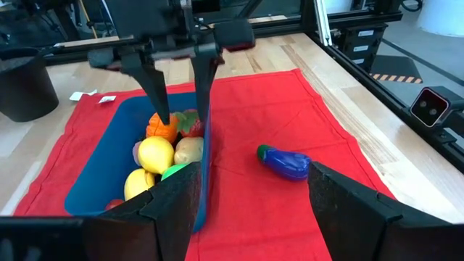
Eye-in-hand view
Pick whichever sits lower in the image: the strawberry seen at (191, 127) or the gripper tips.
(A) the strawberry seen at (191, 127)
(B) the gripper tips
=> B
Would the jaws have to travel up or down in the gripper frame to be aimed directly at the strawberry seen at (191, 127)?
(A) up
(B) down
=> B
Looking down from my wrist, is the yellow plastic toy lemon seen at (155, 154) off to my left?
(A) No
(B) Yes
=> B
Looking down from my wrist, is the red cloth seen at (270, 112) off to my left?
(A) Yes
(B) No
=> B
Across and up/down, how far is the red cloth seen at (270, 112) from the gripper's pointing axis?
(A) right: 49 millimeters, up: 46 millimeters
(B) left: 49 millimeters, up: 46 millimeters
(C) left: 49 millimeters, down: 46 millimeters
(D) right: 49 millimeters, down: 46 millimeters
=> D
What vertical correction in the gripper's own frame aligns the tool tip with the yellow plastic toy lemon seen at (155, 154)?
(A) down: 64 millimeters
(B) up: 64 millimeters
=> A
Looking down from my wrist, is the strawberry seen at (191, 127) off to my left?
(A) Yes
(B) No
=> A
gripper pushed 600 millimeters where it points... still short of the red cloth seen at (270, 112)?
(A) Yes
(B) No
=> B
